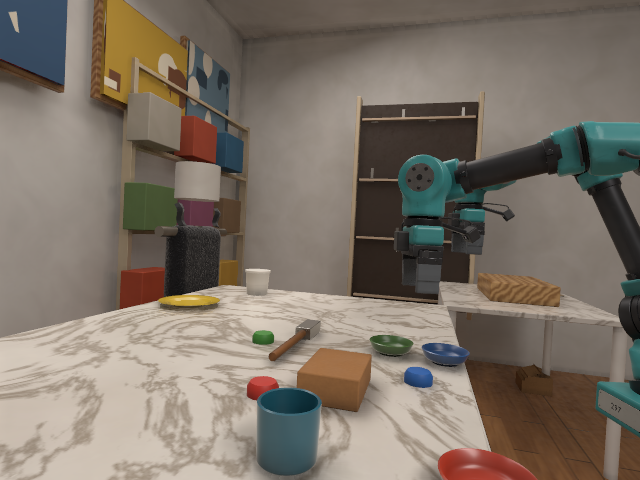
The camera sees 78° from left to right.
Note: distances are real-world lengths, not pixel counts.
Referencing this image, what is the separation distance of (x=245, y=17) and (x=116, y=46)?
1868mm

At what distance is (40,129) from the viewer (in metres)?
2.226

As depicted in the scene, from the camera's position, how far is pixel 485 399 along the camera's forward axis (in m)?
2.927

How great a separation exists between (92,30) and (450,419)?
301.2cm

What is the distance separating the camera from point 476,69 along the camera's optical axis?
12.575ft

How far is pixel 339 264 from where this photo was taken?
4201mm

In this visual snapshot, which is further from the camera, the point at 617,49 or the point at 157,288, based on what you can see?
the point at 617,49

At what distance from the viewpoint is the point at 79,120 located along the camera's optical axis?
2.469m

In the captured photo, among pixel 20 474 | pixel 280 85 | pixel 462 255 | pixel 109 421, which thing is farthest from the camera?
pixel 280 85

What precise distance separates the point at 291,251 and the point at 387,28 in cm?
252.9

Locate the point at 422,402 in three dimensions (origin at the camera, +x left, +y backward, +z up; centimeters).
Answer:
(-16.8, -64.6, -26.6)

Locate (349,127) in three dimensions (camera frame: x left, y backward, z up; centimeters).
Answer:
(-31.2, -416.3, 118.8)

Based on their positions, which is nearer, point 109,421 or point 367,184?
point 109,421

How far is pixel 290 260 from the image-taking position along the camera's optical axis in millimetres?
4345

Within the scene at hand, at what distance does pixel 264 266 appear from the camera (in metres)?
4.426

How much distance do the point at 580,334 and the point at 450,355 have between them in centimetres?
349.9

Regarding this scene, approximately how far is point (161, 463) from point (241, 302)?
99.2cm

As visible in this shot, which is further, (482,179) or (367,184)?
(367,184)

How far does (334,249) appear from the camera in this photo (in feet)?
13.827

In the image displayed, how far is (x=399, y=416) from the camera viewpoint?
592mm

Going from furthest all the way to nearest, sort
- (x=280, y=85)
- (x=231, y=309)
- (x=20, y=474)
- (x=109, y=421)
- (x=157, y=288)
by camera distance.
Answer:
(x=280, y=85)
(x=157, y=288)
(x=231, y=309)
(x=109, y=421)
(x=20, y=474)

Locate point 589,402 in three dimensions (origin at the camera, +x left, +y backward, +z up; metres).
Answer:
(-2.031, -2.970, -1.225)

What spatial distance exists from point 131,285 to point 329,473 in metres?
2.561
